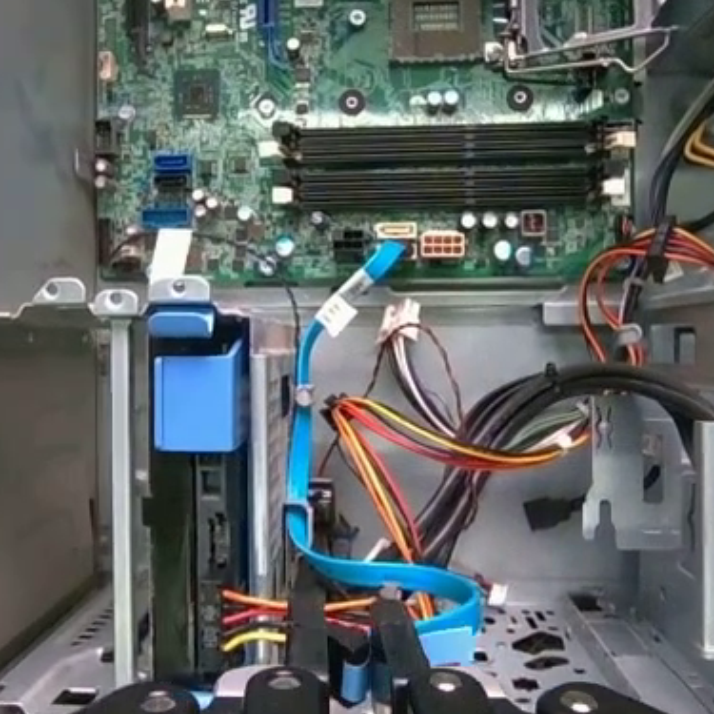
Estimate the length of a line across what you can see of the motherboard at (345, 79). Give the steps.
Real size ~ 24.1 cm
Edges: (99, 79), (633, 79)
Apparent size = 633 - 99 = 534 px
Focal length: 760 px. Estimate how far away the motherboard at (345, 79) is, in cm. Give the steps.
Depth = focal length * real size / apparent size = 760 * 24.1 / 534 = 34.3 cm
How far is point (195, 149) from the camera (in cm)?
35.0
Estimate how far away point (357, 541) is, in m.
0.357
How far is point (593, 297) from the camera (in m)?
0.334
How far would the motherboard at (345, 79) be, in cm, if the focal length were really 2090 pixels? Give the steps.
Depth = focal length * real size / apparent size = 2090 * 24.1 / 534 = 94.3 cm
